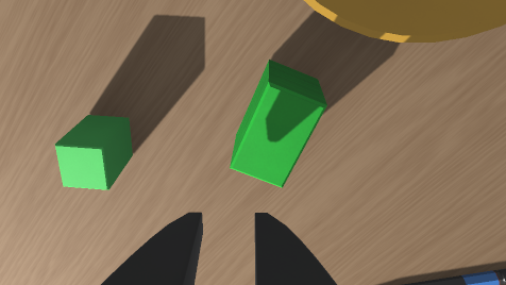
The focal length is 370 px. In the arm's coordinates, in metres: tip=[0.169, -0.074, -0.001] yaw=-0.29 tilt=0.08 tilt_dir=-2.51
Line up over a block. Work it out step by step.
Block: at (277, 123)
Spot straight below the gripper: (239, 154)
Gap right in the picture: about 0.020 m
Gap up in the picture: about 0.038 m
Picture right, in the arm's axes = (cos(yaw), sin(yaw)) = (cos(-0.29), sin(-0.29)) = (0.958, -0.286)
Picture up, in the arm's axes = (-sin(yaw), cos(yaw)) = (0.286, 0.958)
Move = gap right * picture right + gap up * picture up = 0.020 * (0.958, -0.286) + 0.038 * (0.286, 0.958) = (0.030, 0.031) m
New position = tip + move = (0.169, -0.074) + (0.030, 0.031) = (0.199, -0.043) m
Distance to move = sqrt(0.030^2 + 0.031^2) = 0.043 m
Already lined up (within 0.02 m)? 0.043 >= 0.02, so no
